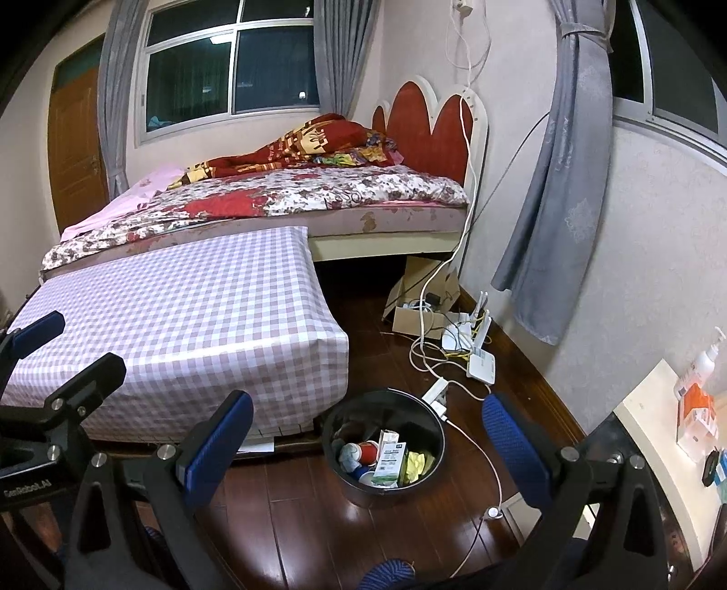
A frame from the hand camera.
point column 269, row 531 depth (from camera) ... 492 millimetres
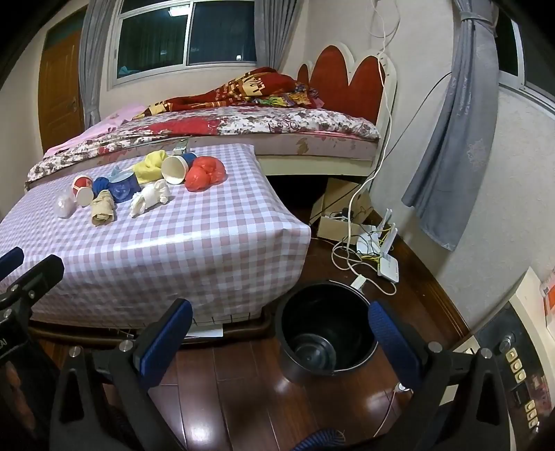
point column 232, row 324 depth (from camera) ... 559 millimetres
